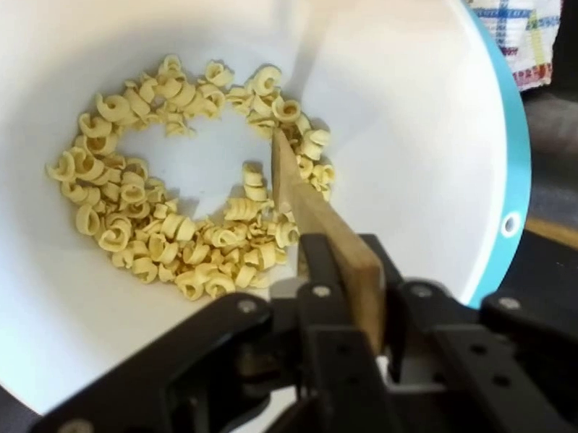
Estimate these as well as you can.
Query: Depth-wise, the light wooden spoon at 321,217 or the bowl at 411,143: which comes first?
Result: light wooden spoon
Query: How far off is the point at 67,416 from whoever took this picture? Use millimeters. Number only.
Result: 84
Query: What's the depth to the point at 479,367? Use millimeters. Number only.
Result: 96
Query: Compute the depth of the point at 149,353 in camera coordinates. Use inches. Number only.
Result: 4.0
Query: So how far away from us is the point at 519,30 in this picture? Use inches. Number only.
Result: 17.8
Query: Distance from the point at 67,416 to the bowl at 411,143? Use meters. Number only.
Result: 0.290
